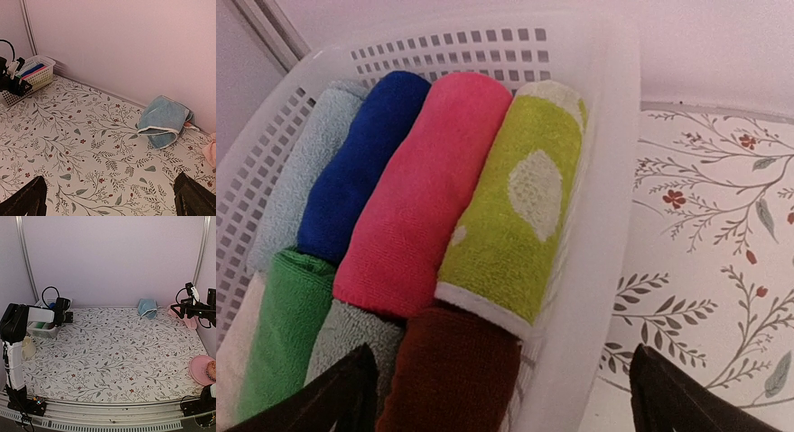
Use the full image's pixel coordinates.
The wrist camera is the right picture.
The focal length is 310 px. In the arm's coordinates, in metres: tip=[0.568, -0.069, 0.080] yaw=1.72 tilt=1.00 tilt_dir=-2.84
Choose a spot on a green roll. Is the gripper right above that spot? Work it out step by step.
Green roll: pixel (279, 324)
Spot straight below the gripper: (511, 368)
Offset right in the image ≈ -0.127 m
Offset up in the image ≈ 0.010 m
Image right, in the arm's axes = (cos(yaw), sin(yaw)) = (cos(1.72), sin(1.72)) = (-0.149, 0.989)
Image up, in the arm's axes = (-sin(yaw), cos(yaw)) = (-0.989, -0.149)
Move = offset right × image right + offset up × image up = -0.127 × (-0.149, 0.989) + 0.010 × (-0.989, -0.149) = (0.009, -0.127) m
Goal = tip + move = (0.568, -0.069) + (0.009, -0.127) = (0.577, -0.196) m
Length of the move = √(0.009² + (-0.127)²) = 0.127 m
Lined up (within 0.02 m)? 0.127 ≥ 0.02, so no
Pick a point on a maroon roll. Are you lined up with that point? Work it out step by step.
Maroon roll: pixel (455, 369)
Spot straight below the gripper: (511, 368)
Offset right in the image ≈ -0.019 m
Offset up in the image ≈ 0.000 m
Image right, in the arm's axes = (cos(yaw), sin(yaw)) = (cos(1.72), sin(1.72)) = (-0.149, 0.989)
Image up, in the arm's axes = (-sin(yaw), cos(yaw)) = (-0.989, -0.149)
Move = offset right × image right + offset up × image up = -0.019 × (-0.149, 0.989) + 0.000 × (-0.989, -0.149) = (0.003, -0.019) m
Goal = tip + move = (0.568, -0.069) + (0.003, -0.019) = (0.571, -0.088) m
Length of the move = √(0.003² + (-0.019)²) = 0.019 m
Lined up (within 0.02 m)? 0.019 < 0.02, so yes
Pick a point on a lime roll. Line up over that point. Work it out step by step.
Lime roll: pixel (514, 207)
Spot straight below the gripper: (511, 368)
Offset right in the image ≈ 0.004 m
Offset up in the image ≈ 0.065 m
Image right, in the arm's axes = (cos(yaw), sin(yaw)) = (cos(1.72), sin(1.72)) = (-0.149, 0.989)
Image up, in the arm's axes = (-sin(yaw), cos(yaw)) = (-0.989, -0.149)
Move = offset right × image right + offset up × image up = 0.004 × (-0.149, 0.989) + 0.065 × (-0.989, -0.149) = (-0.065, -0.006) m
Goal = tip + move = (0.568, -0.069) + (-0.065, -0.006) = (0.503, -0.075) m
Length of the move = √((-0.065)² + (-0.006)²) = 0.065 m
Lined up to begin with (within 0.02 m)? 0.065 ≥ 0.02, so no
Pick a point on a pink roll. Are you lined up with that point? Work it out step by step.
Pink roll: pixel (415, 198)
Spot straight below the gripper: (511, 368)
Offset right in the image ≈ -0.045 m
Offset up in the image ≈ 0.077 m
Image right, in the arm's axes = (cos(yaw), sin(yaw)) = (cos(1.72), sin(1.72)) = (-0.149, 0.989)
Image up, in the arm's axes = (-sin(yaw), cos(yaw)) = (-0.989, -0.149)
Move = offset right × image right + offset up × image up = -0.045 × (-0.149, 0.989) + 0.077 × (-0.989, -0.149) = (-0.069, -0.056) m
Goal = tip + move = (0.568, -0.069) + (-0.069, -0.056) = (0.499, -0.125) m
Length of the move = √((-0.069)² + (-0.056)²) = 0.089 m
Lined up (within 0.02 m)? 0.089 ≥ 0.02, so no
